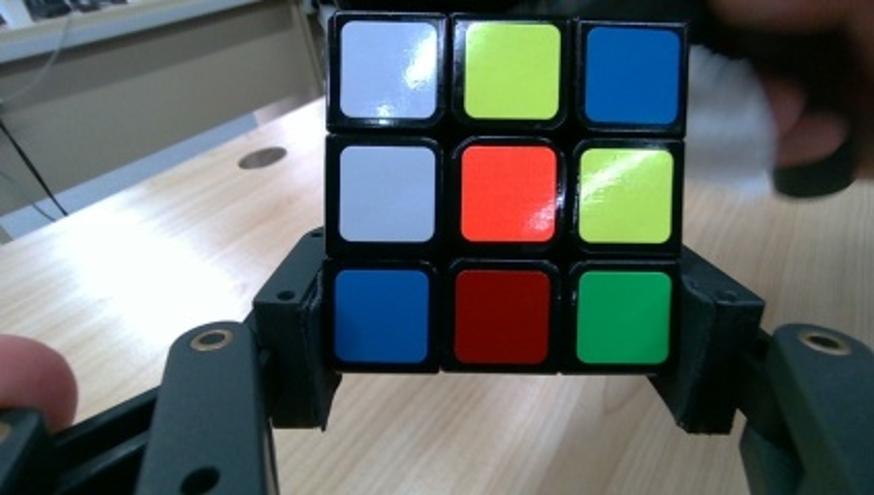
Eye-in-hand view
* **the cube seen at (503, 196) width across:** 0.016 metres
* **depth reading for the cube seen at (503, 196):** 0.073 metres
